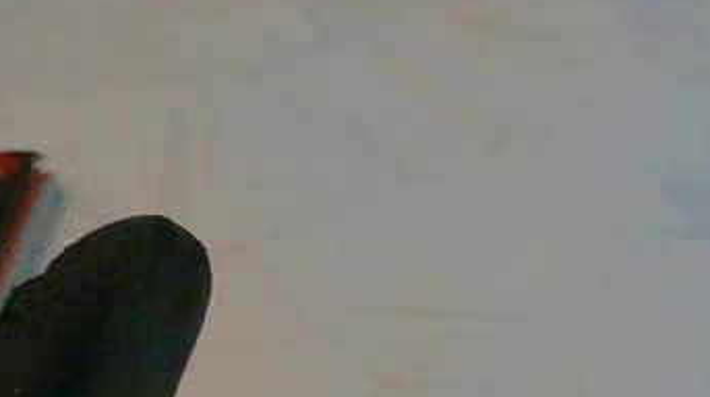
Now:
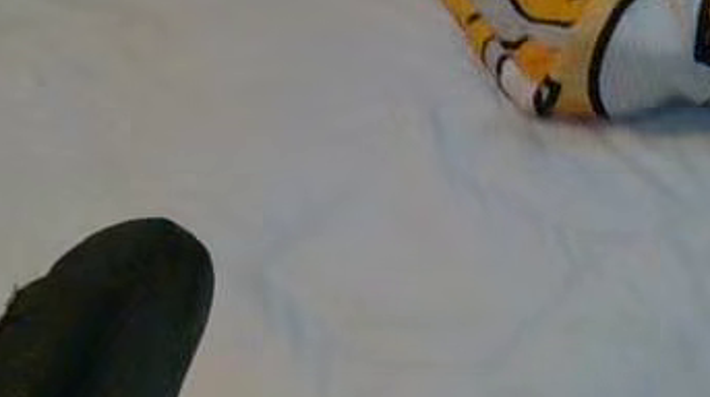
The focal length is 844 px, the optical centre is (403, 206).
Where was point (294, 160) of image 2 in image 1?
[680, 109]
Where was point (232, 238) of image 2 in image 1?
[656, 205]
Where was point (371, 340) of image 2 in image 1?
out of view
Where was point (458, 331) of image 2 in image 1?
out of view
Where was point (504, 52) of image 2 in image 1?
out of view
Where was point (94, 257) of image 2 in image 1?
on the gripper
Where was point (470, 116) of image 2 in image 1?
out of view
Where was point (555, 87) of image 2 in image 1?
out of view
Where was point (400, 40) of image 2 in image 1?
out of view
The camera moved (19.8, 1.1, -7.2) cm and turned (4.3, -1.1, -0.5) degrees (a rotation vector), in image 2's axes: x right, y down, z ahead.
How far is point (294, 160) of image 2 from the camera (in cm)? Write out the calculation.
Match in image 1: (680, 109)
Lens distortion: small
Corrected for the turn = (680, 109) rotated by (-4.3, 1.1, 0.5) degrees = (697, 175)
Shift in x = 697 - 294 = 403 px
Pixels from centre = 697 - 403 = 294 px
Depth = (focal length * move right - pixels from centre * move ahead) / shift = (844 * 19.8 - 294 * (-7.2)) / 403 = (16711.2 - (-2116.8)) / 403 = 18828 / 403 = 46.7 cm
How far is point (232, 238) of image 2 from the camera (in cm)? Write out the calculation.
Match in image 1: (656, 205)
Lens distortion: small
Corrected for the turn = (656, 205) rotated by (-4.3, 1.1, 0.5) degrees = (674, 271)
Shift in x = 674 - 232 = 442 px
Pixels from centre = 674 - 403 = 271 px
Depth = (focal length * move right - pixels from centre * move ahead) / shift = (844 * 19.8 - 271 * (-7.2)) / 442 = (16711.2 - (-1951.2)) / 442 = 18662.4 / 442 = 42.2 cm
